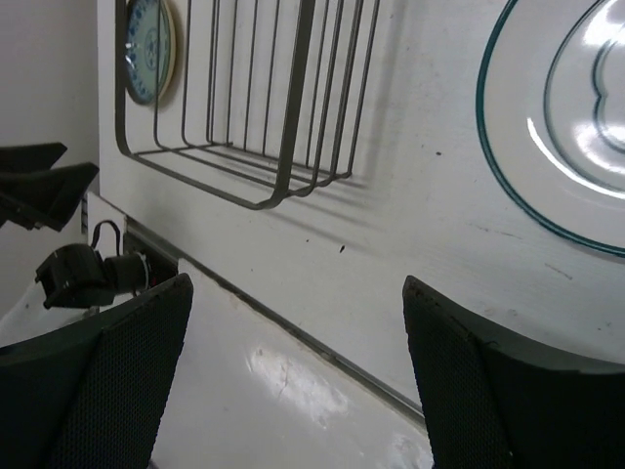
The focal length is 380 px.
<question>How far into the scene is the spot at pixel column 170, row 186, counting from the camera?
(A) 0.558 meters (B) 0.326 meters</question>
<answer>A</answer>
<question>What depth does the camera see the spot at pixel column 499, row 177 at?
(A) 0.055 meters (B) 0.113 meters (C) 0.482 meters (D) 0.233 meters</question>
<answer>D</answer>
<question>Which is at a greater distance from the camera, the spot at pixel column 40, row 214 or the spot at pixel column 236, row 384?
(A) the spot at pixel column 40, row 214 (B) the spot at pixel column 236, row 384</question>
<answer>B</answer>
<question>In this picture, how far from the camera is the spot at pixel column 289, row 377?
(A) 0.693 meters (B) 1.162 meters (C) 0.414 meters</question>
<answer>C</answer>
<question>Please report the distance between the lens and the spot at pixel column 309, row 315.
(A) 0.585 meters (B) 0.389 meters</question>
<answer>B</answer>
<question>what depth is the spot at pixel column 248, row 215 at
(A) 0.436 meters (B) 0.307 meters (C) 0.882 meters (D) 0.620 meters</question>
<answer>A</answer>
